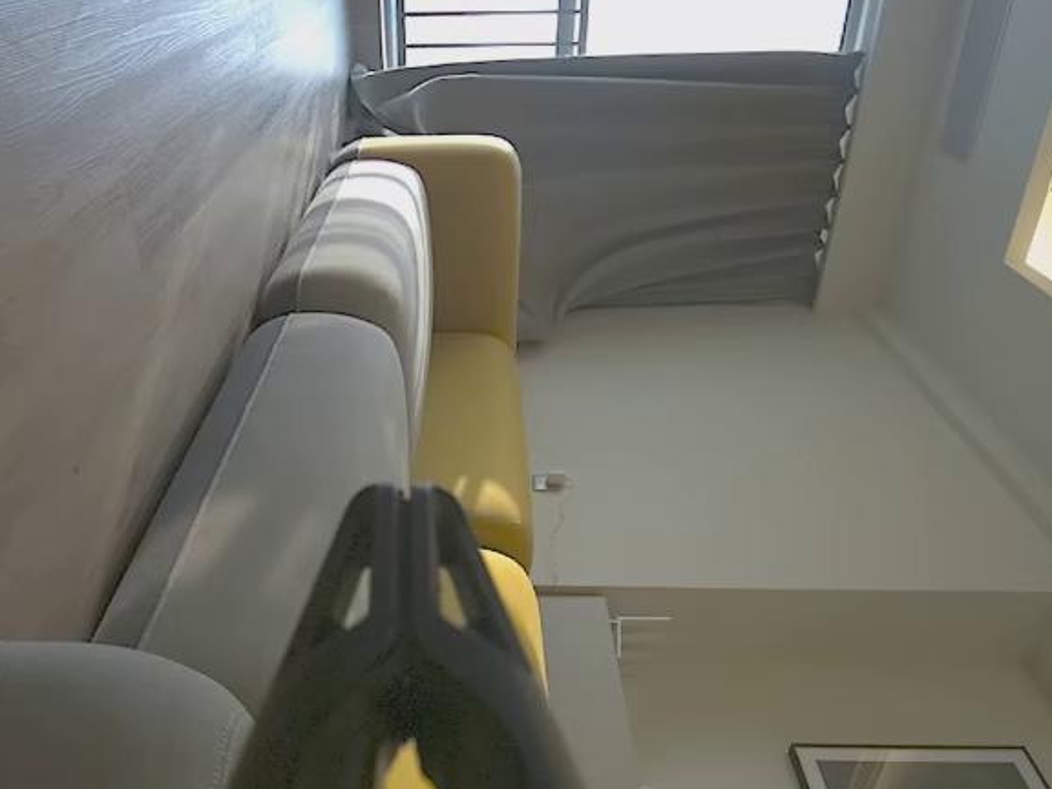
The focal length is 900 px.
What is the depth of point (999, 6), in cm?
335.6
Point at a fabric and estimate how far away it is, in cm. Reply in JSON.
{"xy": [680, 150], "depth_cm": 369.3}
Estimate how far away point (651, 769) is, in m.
2.225
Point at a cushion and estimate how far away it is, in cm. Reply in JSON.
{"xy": [470, 437], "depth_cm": 242.7}
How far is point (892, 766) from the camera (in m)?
2.259
